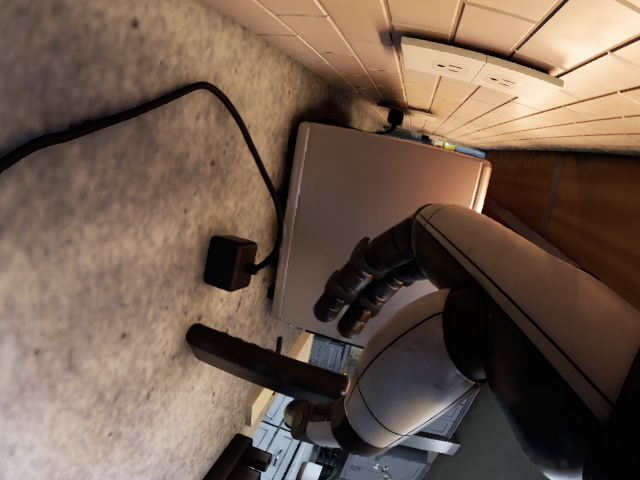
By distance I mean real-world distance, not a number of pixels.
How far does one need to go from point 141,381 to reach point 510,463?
3.909 meters

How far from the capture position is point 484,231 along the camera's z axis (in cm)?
11.2

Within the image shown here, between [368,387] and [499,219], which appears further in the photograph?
[499,219]

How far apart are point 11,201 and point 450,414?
4195 mm

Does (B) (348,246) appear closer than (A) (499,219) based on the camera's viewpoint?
Yes

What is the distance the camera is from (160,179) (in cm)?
20.3

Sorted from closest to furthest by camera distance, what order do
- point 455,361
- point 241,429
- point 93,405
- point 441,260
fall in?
point 455,361 → point 441,260 → point 93,405 → point 241,429

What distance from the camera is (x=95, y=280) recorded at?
6.45 inches

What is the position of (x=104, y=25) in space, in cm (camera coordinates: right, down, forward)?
(-10.9, -10.9, 11.8)

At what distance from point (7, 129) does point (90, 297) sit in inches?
4.26

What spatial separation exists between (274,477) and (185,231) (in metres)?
1.826

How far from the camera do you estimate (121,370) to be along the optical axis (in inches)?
7.75

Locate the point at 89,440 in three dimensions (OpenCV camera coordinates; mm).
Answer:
(-163, 142, 164)

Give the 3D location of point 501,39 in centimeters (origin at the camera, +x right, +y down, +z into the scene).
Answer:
(10.9, -12.0, 15.2)

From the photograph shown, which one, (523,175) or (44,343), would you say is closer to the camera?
(44,343)

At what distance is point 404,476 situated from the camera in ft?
12.476

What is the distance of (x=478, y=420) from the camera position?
3316 mm

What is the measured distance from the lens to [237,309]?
1.249 feet

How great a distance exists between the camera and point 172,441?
0.916 feet

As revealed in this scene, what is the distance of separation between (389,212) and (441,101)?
0.208 metres

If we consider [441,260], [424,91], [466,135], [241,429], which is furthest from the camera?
[466,135]

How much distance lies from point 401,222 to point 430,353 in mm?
101

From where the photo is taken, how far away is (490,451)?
9.585 feet
